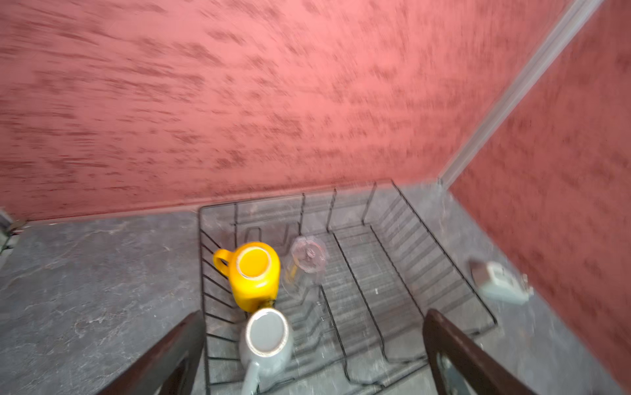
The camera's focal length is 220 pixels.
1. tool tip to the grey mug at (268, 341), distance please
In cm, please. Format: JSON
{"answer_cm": 22.7}
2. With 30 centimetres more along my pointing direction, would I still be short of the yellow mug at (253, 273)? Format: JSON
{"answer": false}
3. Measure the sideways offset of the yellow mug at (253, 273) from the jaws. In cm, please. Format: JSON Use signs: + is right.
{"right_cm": -8.8}
